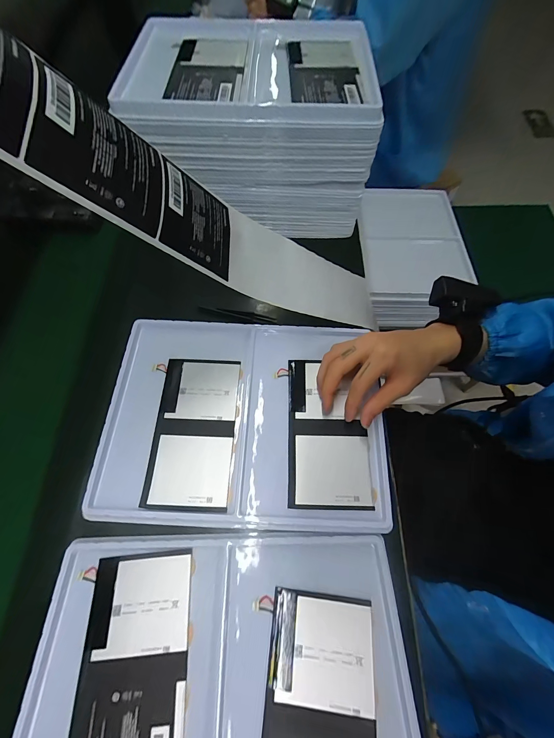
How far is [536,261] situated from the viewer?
98.0cm

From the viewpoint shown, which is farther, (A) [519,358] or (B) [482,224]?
(B) [482,224]

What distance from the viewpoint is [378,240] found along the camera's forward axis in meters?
0.685

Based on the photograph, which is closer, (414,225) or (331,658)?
(331,658)

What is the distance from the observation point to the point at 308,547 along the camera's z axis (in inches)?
12.51

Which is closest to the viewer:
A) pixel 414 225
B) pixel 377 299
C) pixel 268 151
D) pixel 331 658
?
pixel 331 658

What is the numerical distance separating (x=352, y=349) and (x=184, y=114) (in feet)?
1.091

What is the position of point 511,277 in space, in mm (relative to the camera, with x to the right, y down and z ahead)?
(761, -297, 1003)

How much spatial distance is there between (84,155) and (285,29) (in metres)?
0.499

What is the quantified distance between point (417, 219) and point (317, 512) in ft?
2.218

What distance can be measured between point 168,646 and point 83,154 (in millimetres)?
386

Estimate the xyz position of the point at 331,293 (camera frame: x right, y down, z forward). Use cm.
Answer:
(8.4, -11.6, 47.9)

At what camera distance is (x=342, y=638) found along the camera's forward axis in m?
0.281

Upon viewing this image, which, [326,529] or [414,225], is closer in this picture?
[326,529]

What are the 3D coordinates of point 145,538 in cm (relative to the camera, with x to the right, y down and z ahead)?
(-13.7, 17.6, 32.2)

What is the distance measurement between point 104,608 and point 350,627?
23.0 cm

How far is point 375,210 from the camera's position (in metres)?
0.704

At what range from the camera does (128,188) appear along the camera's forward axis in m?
0.209

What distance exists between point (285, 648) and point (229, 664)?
0.167ft

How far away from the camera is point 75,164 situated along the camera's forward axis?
0.181 metres

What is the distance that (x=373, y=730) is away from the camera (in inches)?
9.78

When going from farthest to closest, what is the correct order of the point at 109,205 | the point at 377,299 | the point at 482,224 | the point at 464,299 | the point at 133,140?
the point at 482,224, the point at 377,299, the point at 464,299, the point at 133,140, the point at 109,205

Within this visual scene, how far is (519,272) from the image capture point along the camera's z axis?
0.999 meters
